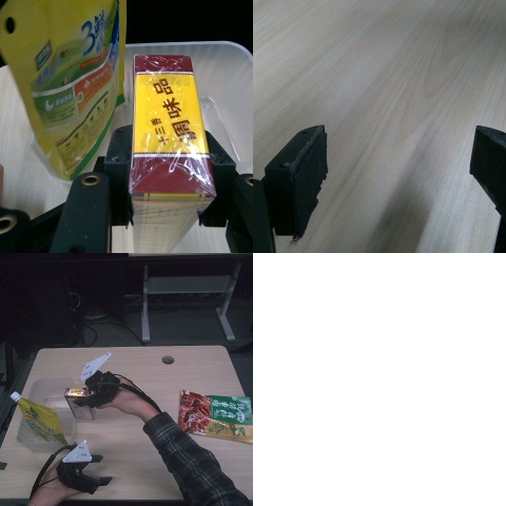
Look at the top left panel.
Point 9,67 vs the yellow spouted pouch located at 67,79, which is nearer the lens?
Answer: Point 9,67 is closer.
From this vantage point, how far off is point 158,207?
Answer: Somewhere near 70 mm.
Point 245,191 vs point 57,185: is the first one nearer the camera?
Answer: yep
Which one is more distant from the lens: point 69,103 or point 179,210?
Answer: Point 69,103 is further.
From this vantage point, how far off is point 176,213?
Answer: It's roughly 73 mm from the lens.
